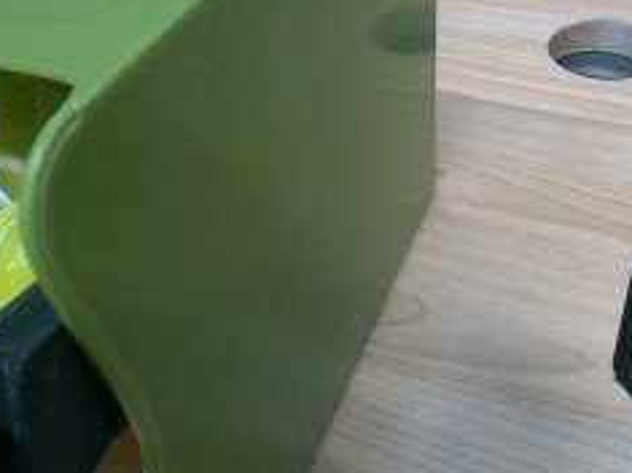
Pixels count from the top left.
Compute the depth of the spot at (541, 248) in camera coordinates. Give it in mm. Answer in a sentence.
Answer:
That's 199 mm.
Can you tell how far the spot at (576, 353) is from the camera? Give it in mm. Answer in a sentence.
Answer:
That's 172 mm.
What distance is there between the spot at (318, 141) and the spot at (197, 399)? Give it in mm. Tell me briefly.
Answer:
About 53 mm apart.
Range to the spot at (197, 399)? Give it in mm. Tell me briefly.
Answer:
Close to 95 mm.
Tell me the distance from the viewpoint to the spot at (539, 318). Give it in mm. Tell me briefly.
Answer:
Looks like 182 mm.
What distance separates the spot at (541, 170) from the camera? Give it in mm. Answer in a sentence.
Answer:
I'd say 223 mm.
